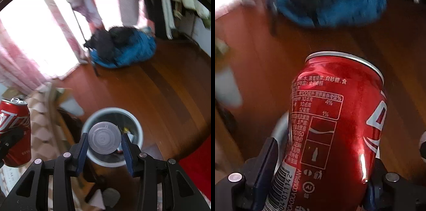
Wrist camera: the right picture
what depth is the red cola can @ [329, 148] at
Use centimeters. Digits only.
8.1
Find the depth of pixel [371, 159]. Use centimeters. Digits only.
8.5
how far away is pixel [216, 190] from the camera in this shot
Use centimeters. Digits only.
6.3
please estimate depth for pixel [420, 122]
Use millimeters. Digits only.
816
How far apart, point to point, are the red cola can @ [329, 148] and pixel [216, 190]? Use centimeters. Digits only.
5.3
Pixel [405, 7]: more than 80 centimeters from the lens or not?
yes
